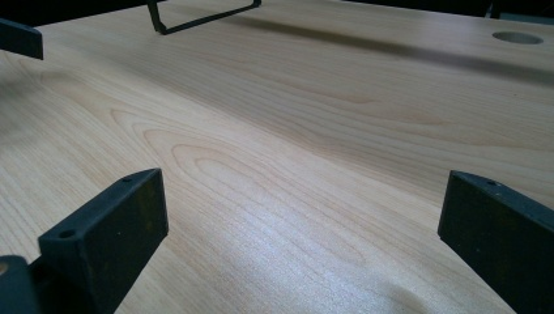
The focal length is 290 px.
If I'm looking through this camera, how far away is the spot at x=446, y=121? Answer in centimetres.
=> 25.7 centimetres.
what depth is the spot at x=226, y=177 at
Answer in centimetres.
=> 19.9 centimetres.
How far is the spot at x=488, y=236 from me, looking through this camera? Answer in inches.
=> 3.0 inches.
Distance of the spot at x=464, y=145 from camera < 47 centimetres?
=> Yep.
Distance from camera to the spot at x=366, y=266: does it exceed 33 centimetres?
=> Nope.
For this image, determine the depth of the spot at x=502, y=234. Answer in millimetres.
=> 72 millimetres.
